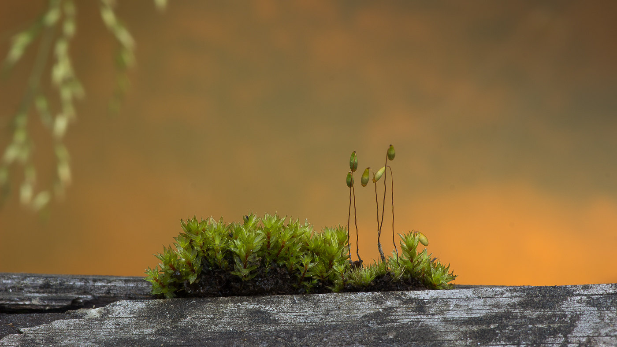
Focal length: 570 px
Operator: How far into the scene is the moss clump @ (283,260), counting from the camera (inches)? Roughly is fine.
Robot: Approx. 6 inches
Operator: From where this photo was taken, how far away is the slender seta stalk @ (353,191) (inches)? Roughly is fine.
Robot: Approx. 6 inches
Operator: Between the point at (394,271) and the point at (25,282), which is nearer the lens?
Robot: The point at (394,271)
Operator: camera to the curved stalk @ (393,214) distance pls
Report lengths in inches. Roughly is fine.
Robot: Approx. 6 inches
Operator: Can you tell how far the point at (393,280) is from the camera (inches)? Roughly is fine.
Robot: Approx. 6 inches
